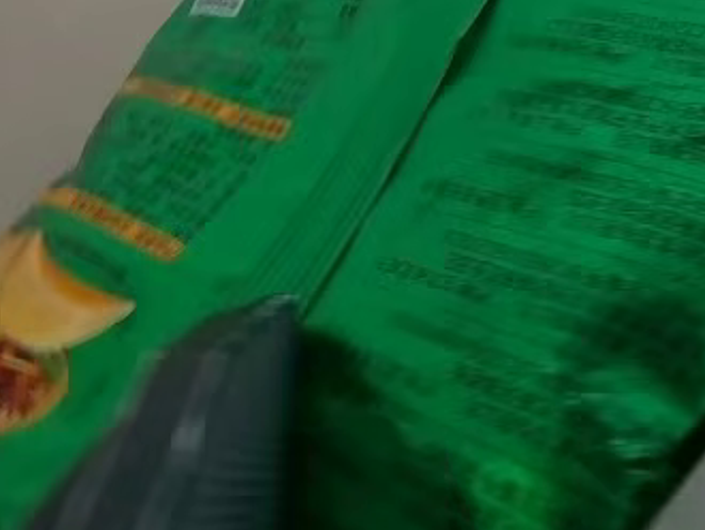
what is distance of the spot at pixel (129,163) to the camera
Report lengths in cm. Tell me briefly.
About 13.2 cm from the camera.
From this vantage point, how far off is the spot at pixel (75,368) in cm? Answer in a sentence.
It's 11.2 cm away.
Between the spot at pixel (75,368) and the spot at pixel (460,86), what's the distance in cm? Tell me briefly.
Looks like 6.2 cm.
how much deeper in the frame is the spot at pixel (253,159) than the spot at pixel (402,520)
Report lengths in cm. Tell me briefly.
Looks like 3.6 cm.
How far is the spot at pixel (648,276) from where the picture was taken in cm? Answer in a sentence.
It's roughly 8.3 cm from the lens.
